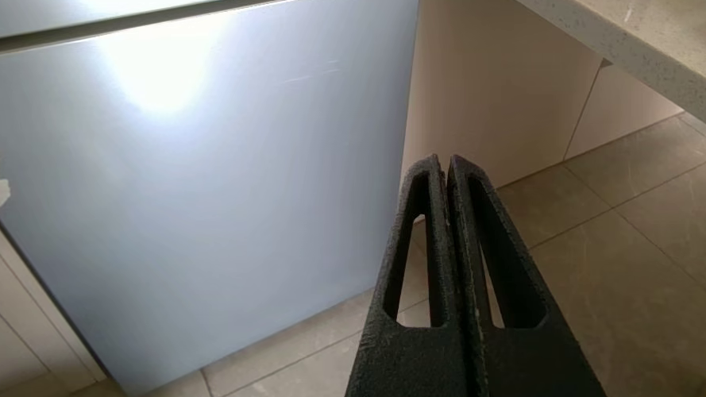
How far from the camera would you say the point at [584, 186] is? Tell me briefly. Roughly 159.1cm from the viewpoint.
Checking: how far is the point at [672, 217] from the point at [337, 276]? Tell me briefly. Just about 108.1cm.
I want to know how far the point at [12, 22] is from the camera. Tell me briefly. Depth: 55.5cm.
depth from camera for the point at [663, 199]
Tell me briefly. I'd estimate 155.8cm.
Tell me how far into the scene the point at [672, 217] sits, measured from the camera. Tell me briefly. It's about 150.6cm away.
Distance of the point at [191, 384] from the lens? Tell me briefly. 116.0cm.
